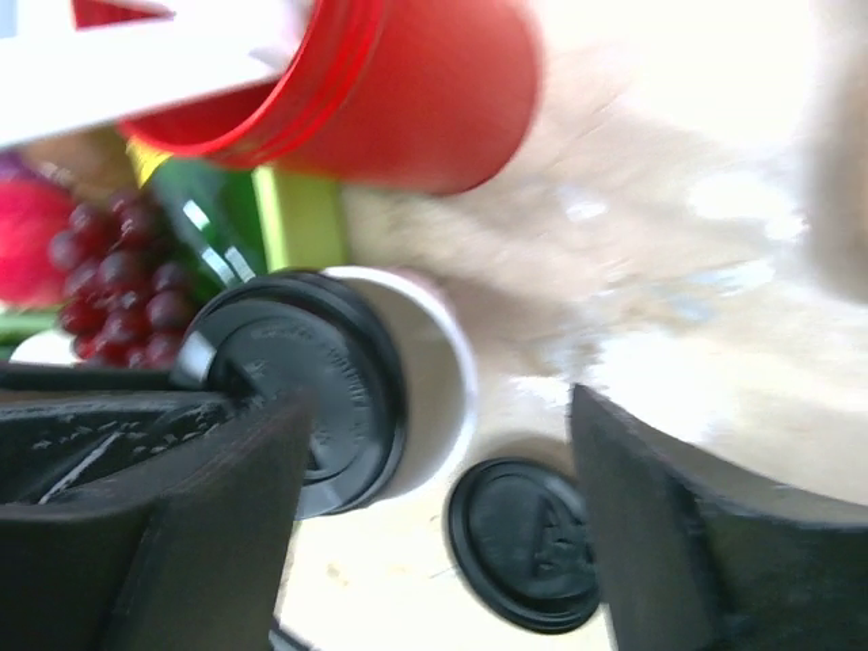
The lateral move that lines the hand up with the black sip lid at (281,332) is 0.05 meters left.
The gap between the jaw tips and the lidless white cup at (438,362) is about 0.04 meters.
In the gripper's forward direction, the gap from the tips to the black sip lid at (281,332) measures 0.03 meters.
